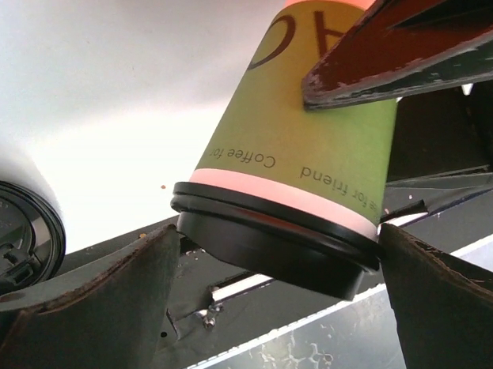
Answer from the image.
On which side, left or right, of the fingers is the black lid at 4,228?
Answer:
Left.
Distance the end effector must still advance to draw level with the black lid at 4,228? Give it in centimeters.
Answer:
4.9 cm.
